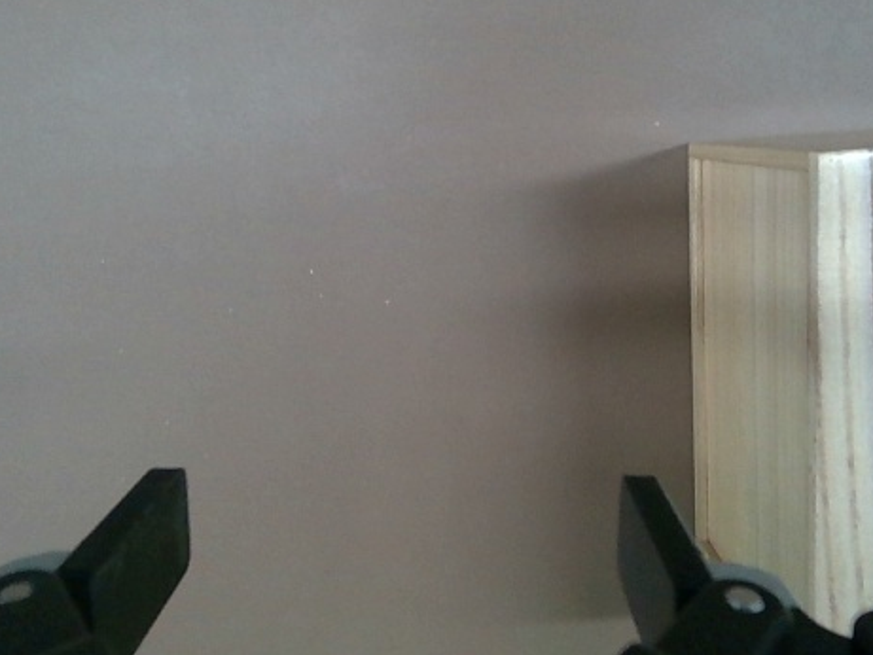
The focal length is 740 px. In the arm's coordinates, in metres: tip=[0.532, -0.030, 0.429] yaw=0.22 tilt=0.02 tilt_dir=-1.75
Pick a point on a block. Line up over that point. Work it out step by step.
Block: at (872, 269)
Where the gripper would land: (443, 259)
Error right in the image ≈ 0.229 m
Error up in the image ≈ 0.019 m
Image right, in the arm's axes = (cos(yaw), sin(yaw)) = (cos(0.22), sin(0.22)) = (0.976, 0.218)
Image up, in the arm's axes = (-sin(yaw), cos(yaw)) = (-0.218, 0.976)
Move = error right · image right + error up · image up = 0.229 · (0.976, 0.218) + 0.019 · (-0.218, 0.976) = (0.219, 0.068) m
Target = tip + move = (0.532, -0.030) + (0.219, 0.068) = (0.751, 0.038) m
Distance to move = √(0.219² + 0.068²) = 0.229 m
Lined up to begin with (within 0.02 m)? 0.229 ≥ 0.02, so no
